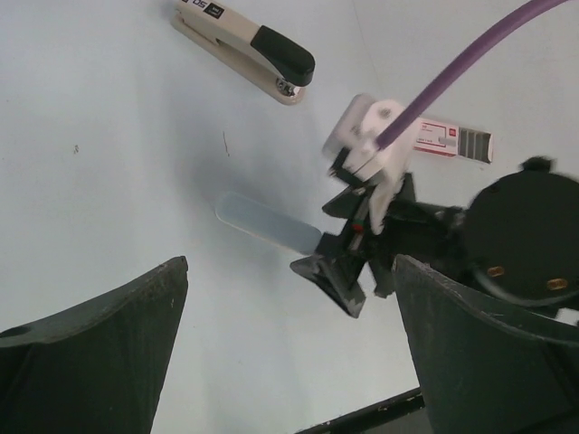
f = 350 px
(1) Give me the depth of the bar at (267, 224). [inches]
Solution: 13.0 in.
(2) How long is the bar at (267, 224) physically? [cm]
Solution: 10.2 cm.
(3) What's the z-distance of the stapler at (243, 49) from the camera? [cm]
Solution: 35.0 cm.
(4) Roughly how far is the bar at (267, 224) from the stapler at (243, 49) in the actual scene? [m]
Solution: 0.177 m.
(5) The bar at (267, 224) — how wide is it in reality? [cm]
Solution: 2.8 cm.
